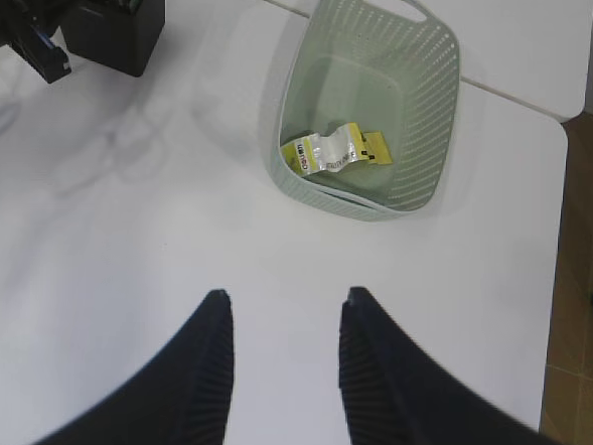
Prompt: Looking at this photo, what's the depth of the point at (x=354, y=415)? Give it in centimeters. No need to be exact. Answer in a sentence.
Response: The point at (x=354, y=415) lies at roughly 11cm from the camera.

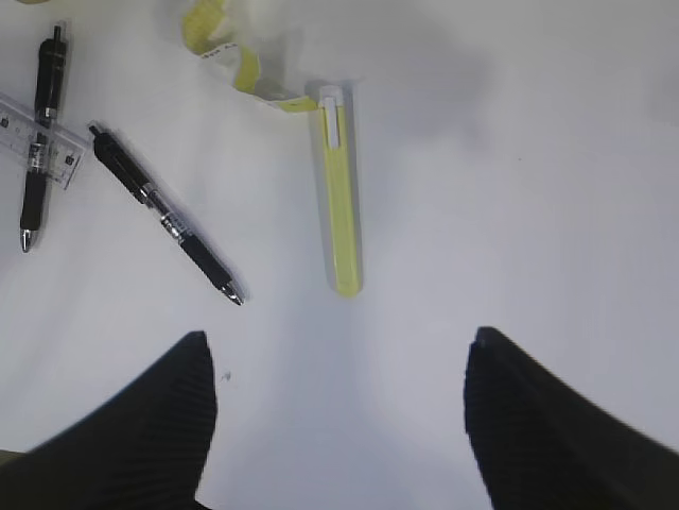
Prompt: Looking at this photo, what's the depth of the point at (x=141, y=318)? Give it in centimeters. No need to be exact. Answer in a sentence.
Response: The point at (x=141, y=318) lies at roughly 35cm from the camera.

